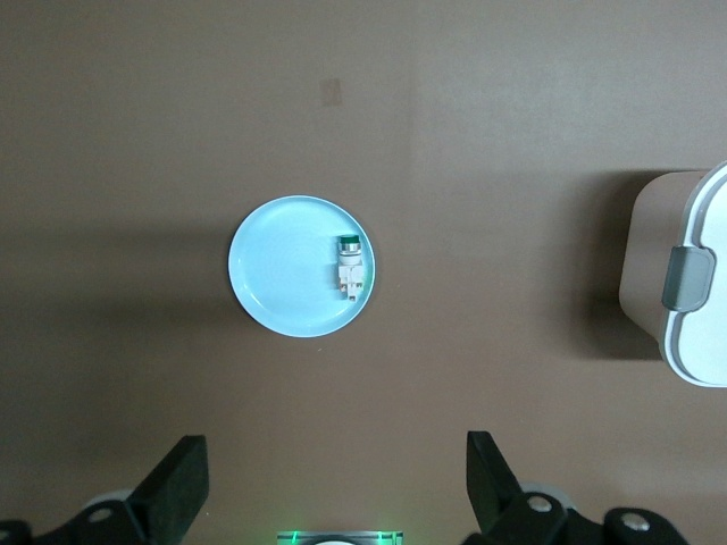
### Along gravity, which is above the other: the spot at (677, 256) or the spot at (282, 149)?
The spot at (677, 256) is higher.

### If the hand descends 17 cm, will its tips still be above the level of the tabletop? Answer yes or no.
yes

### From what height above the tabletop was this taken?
The camera is at 56.1 cm.

